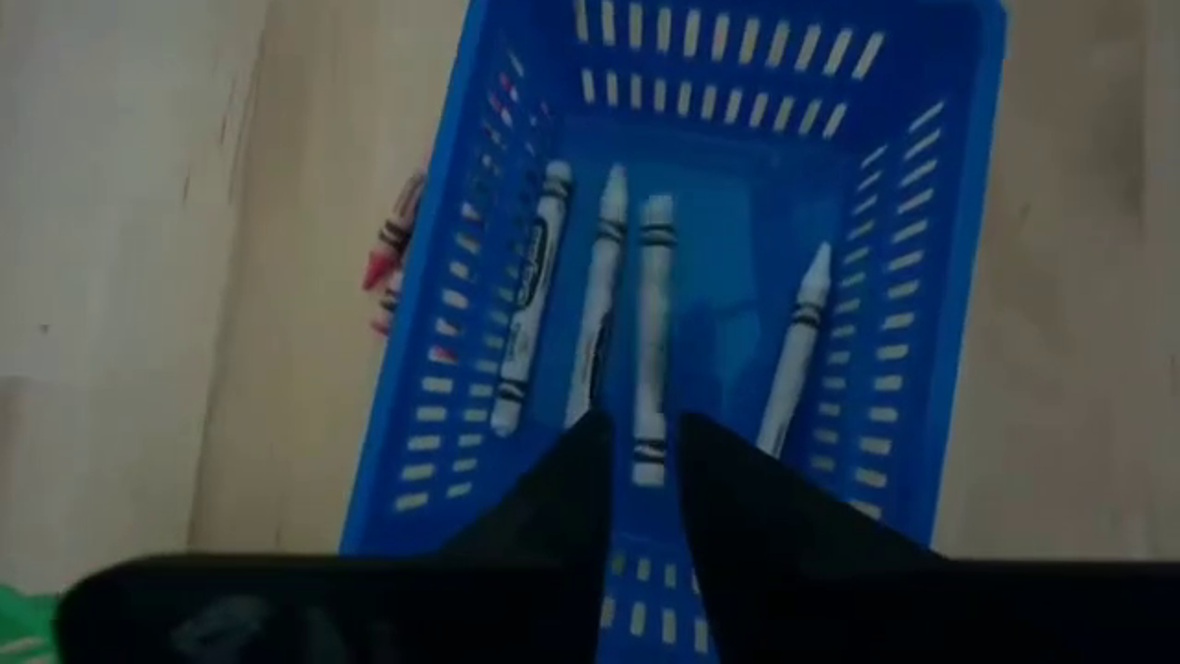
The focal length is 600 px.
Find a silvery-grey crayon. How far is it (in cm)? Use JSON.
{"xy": [559, 174], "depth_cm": 18.0}
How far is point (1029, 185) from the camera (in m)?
0.175
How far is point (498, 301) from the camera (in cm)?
16.9
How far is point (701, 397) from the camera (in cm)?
17.6
